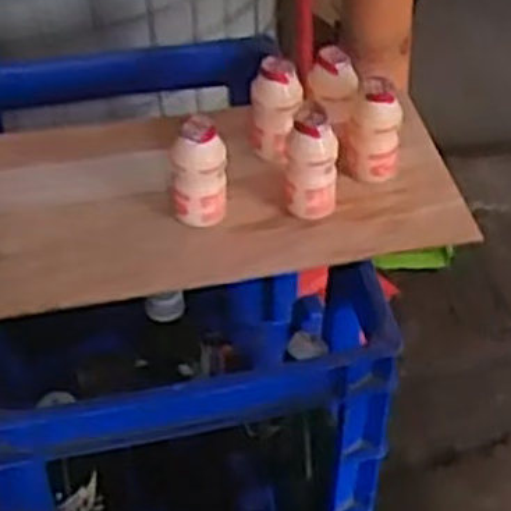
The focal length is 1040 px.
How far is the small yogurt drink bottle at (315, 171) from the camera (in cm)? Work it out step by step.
Edge pixels: (314, 108), (309, 222)
Physical span: about 8.6 cm
Span in the image = sqrt((314 - 309)^2 + (222 - 108)^2) = 114 px
Distance from the camera = focal length * physical span / span in the image = 1040 * 8.6 / 114 = 78.5 cm
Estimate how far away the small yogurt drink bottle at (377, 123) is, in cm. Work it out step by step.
Edge pixels: (382, 78), (370, 182)
Physical span: about 8.2 cm
Span in the image = sqrt((382 - 370)^2 + (182 - 78)^2) = 105 px
Distance from the camera = focal length * physical span / span in the image = 1040 * 8.2 / 105 = 81.2 cm
